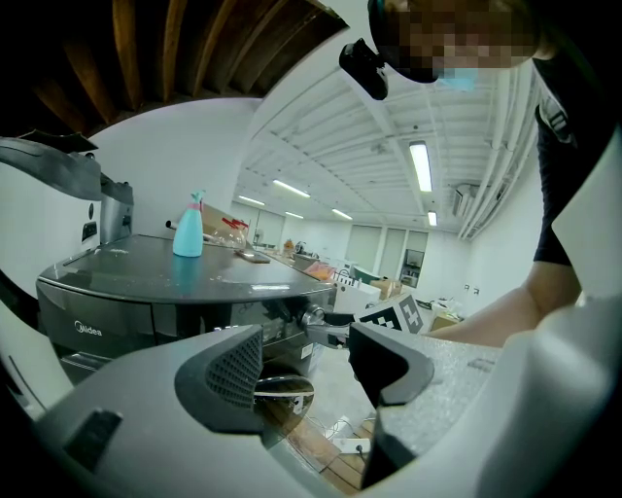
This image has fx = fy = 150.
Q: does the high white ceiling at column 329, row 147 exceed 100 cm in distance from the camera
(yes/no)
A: Yes
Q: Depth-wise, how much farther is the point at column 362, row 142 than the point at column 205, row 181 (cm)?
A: 69 cm
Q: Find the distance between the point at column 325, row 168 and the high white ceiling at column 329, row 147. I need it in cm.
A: 81 cm
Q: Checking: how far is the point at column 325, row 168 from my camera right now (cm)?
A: 311 cm
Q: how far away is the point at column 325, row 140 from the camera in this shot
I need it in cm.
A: 214 cm
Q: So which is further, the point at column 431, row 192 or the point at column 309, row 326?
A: The point at column 431, row 192
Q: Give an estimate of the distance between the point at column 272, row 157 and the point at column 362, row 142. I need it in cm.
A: 202 cm
